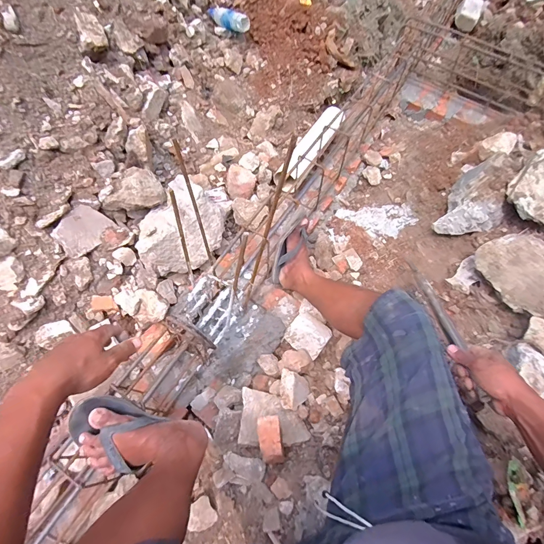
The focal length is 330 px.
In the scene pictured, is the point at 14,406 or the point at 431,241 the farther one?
the point at 431,241

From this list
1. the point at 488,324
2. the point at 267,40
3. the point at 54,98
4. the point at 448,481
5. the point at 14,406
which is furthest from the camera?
the point at 267,40

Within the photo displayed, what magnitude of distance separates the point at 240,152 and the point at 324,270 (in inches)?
19.77

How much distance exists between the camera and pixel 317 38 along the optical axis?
1247 millimetres

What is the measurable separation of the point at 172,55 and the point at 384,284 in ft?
3.270

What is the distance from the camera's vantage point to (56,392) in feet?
1.183

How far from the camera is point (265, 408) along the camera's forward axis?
770 millimetres

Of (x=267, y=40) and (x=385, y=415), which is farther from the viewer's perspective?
(x=267, y=40)

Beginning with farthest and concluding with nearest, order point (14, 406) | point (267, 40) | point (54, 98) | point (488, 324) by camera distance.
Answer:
point (267, 40) → point (54, 98) → point (488, 324) → point (14, 406)

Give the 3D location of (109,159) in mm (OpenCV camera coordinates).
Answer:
(-438, -301, 897)

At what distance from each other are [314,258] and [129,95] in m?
0.715

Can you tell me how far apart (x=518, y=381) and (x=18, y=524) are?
62.7cm

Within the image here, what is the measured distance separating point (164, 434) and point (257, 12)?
1406mm

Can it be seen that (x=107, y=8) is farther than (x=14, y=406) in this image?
Yes

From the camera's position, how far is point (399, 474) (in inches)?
19.62

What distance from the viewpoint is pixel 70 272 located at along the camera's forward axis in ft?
2.774

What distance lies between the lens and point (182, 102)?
1082 millimetres

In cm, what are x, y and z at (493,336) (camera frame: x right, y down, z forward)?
(49.8, 14.6, 74.9)

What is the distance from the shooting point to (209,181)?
3.485 ft

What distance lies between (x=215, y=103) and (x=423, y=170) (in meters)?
0.738

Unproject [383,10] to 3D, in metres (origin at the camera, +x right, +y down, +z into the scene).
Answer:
(0.472, -1.107, 1.411)

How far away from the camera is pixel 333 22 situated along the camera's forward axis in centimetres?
123.7

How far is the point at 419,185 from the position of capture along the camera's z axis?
1066 millimetres
